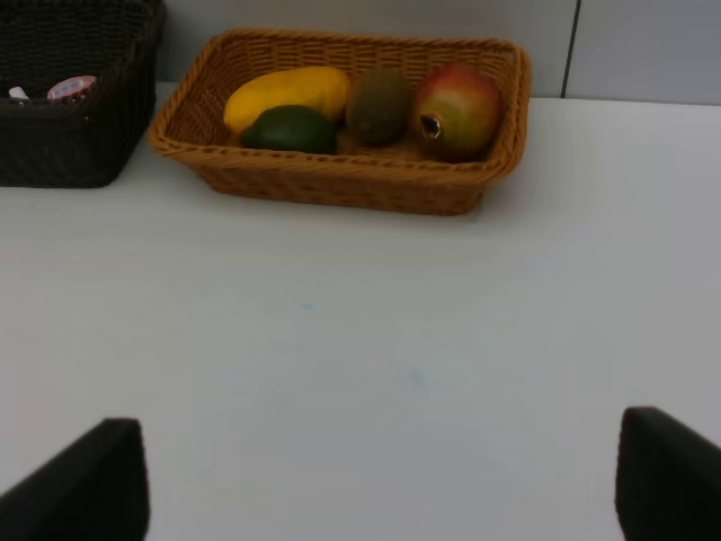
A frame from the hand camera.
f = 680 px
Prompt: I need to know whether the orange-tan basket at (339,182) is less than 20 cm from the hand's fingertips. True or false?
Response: false

